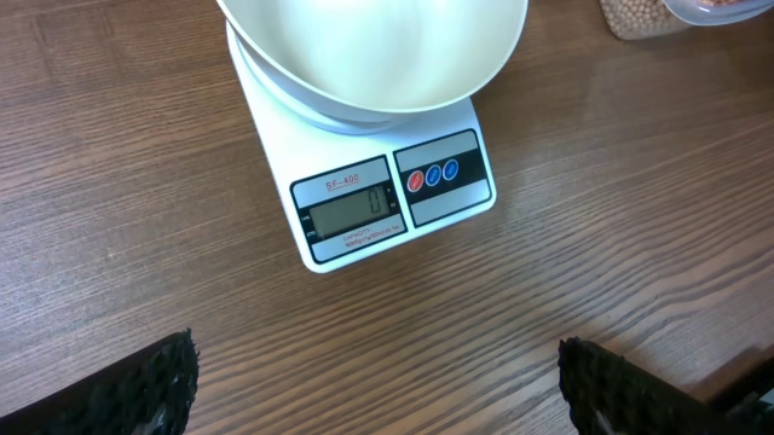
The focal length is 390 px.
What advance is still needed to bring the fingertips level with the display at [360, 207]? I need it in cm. about 16.6 cm
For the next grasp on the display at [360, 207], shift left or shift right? left
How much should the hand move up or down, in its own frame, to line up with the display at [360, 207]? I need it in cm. 3.6 cm down
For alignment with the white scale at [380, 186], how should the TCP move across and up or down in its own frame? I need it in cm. 0.5 cm left, 2.5 cm down
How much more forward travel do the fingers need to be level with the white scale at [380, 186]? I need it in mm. about 176 mm
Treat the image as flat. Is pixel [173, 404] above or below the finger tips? below
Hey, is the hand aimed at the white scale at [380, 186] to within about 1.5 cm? no
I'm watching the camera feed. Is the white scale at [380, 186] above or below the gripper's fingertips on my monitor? above
